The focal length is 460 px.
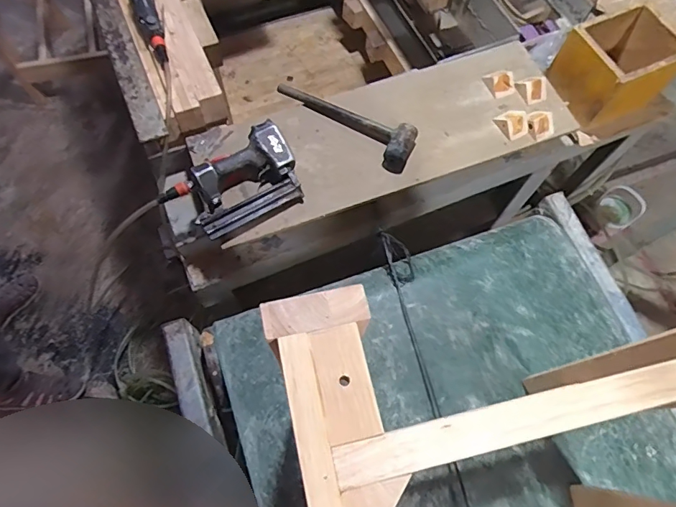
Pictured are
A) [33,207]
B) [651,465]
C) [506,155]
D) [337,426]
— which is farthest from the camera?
[33,207]

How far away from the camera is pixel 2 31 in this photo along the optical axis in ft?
5.306

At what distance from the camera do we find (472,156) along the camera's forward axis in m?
0.980

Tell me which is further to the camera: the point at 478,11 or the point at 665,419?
the point at 478,11

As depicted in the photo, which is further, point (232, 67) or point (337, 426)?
point (232, 67)

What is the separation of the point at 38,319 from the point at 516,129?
1516 mm

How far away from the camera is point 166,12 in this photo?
1053mm

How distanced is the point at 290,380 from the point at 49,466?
4.995 ft

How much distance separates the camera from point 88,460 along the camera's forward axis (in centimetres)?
141.8

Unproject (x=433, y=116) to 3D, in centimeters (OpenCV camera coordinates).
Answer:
(21.4, -30.7, 102.8)

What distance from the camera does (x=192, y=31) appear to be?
41.66 inches

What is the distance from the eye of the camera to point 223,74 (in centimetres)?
168.2

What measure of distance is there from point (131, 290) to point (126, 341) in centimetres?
17.8

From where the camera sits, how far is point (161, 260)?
1537mm

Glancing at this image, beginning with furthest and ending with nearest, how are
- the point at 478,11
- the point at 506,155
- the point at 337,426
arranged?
1. the point at 478,11
2. the point at 506,155
3. the point at 337,426

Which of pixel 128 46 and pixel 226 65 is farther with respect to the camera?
pixel 226 65

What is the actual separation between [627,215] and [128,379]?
5.751 feet

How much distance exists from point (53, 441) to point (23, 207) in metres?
0.810

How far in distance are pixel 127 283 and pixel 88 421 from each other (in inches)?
17.52

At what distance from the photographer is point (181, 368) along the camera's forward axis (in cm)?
86.3

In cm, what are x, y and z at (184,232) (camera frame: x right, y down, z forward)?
(-33.0, -4.5, 97.0)

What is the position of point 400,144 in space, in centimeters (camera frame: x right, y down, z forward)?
(12.7, -22.1, 93.1)

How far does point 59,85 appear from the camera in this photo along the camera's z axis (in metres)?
1.729
